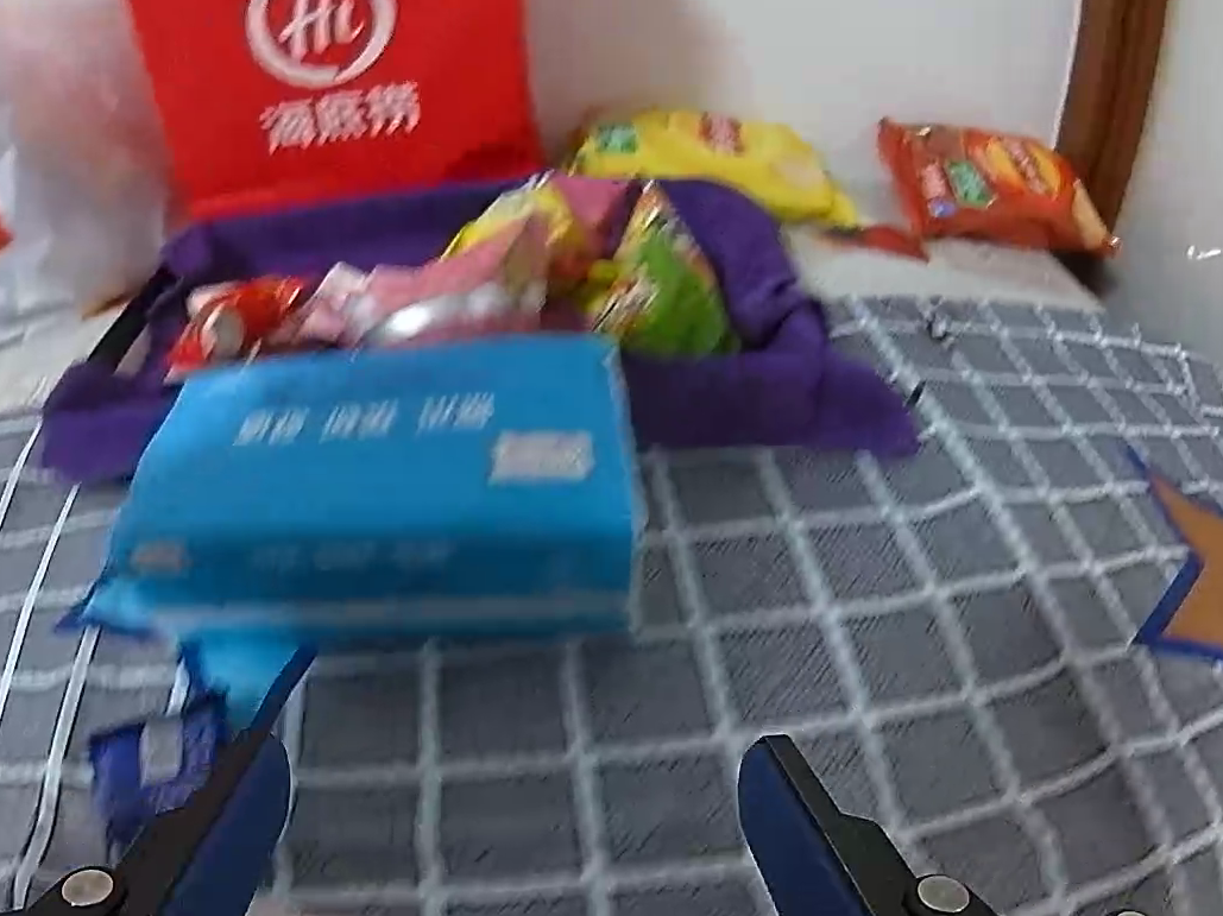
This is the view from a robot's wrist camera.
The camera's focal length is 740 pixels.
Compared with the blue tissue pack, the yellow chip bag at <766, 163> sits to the right in the photo.
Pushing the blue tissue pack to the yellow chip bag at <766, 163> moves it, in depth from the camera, farther
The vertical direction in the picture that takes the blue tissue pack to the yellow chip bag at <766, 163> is up.
